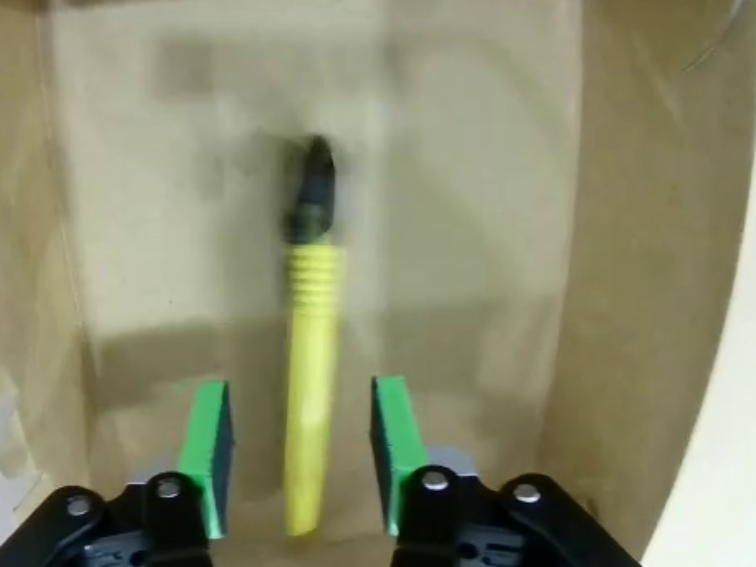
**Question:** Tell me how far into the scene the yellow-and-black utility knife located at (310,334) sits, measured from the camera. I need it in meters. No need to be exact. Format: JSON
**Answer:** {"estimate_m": 0.18}

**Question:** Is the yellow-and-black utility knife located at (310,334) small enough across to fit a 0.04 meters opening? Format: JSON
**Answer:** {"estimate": true}

